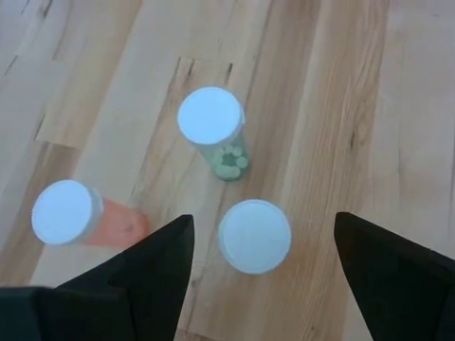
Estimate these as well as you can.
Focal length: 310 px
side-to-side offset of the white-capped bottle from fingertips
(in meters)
left by 0.003 m
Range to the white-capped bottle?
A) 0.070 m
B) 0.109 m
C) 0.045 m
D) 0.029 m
B
